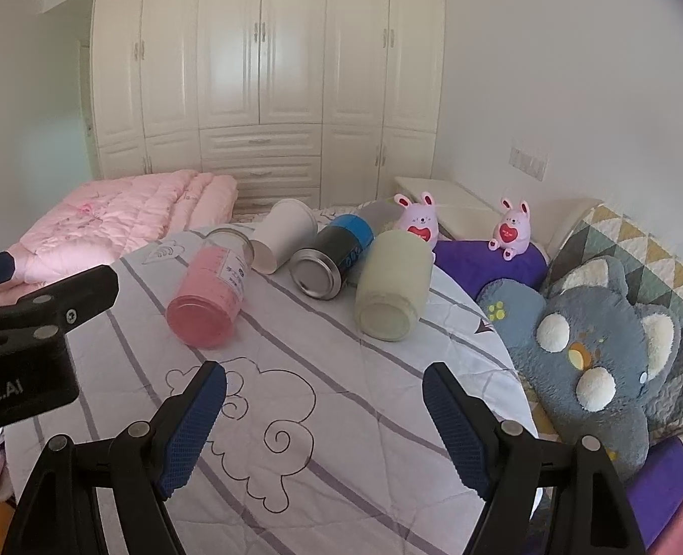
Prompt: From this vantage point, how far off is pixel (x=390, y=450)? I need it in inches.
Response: Roughly 7.9 inches.

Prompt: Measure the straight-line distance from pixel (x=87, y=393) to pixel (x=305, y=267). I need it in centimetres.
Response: Roughly 26.1 centimetres.

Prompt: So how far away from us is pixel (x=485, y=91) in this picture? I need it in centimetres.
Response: 131.2 centimetres or so.

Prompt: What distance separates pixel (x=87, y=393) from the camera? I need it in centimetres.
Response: Looks like 19.8 centimetres.

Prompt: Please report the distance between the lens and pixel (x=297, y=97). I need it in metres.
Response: That's 1.683 metres.

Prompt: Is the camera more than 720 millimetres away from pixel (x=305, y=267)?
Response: No

